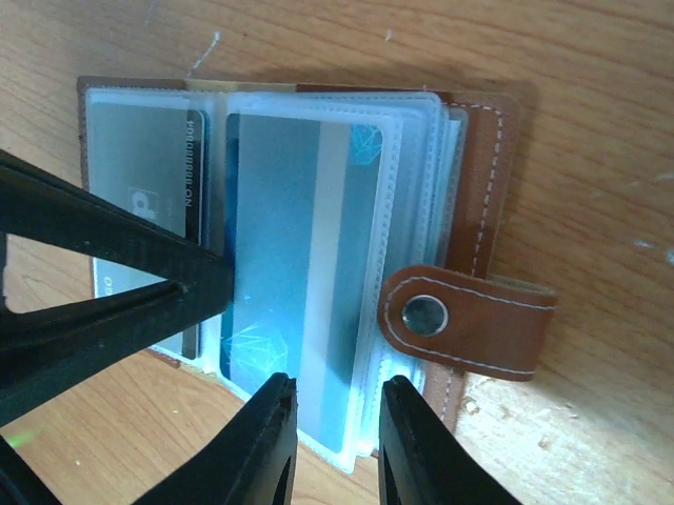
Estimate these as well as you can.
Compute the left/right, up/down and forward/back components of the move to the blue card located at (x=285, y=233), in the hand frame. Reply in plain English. Estimate: 16 mm to the left, 26 mm up and 31 mm forward.
